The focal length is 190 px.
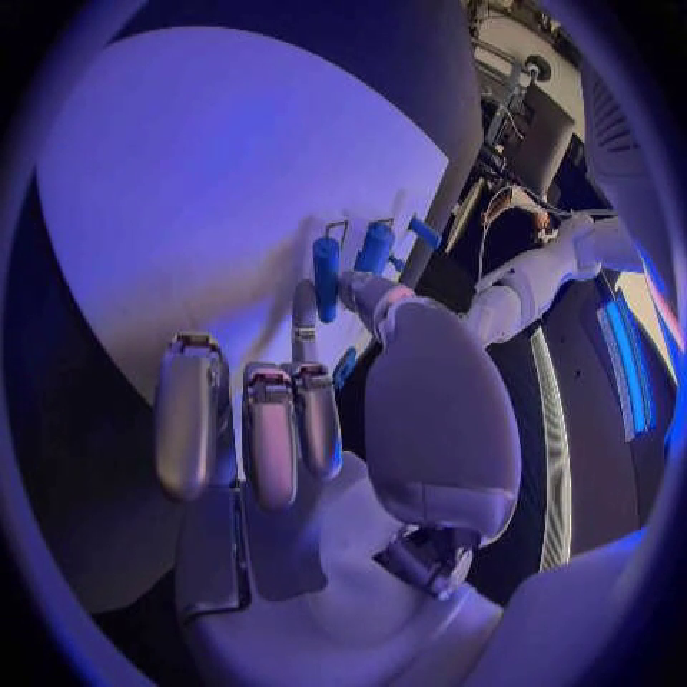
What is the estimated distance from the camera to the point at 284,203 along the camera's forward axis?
0.084 m

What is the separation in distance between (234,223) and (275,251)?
1.15 inches

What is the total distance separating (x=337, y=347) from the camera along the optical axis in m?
0.276

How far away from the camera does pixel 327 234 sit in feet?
0.335

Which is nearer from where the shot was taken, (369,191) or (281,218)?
(281,218)

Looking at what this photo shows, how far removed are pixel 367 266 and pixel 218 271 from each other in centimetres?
10.2

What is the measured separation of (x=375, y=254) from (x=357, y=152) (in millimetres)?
58

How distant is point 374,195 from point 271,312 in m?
0.109

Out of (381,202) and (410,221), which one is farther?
(410,221)

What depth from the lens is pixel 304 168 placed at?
0.079 metres

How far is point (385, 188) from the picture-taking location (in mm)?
143

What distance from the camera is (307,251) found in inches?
4.58

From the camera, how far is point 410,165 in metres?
0.150

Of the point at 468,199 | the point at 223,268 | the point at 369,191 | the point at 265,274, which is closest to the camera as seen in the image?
the point at 223,268

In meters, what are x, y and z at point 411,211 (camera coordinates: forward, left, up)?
(0.214, -0.092, 0.134)

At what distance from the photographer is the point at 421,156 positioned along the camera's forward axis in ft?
0.514

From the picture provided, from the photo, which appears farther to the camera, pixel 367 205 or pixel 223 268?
pixel 367 205

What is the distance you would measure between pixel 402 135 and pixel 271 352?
17.7 cm

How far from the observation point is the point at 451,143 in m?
0.203

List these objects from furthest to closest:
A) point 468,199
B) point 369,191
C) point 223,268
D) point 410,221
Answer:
point 468,199 → point 410,221 → point 369,191 → point 223,268

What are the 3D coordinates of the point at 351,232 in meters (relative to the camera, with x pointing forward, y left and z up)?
(0.119, -0.008, 0.058)

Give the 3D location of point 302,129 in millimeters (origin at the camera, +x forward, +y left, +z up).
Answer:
(66, 16, 77)

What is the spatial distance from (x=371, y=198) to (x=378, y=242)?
37 millimetres
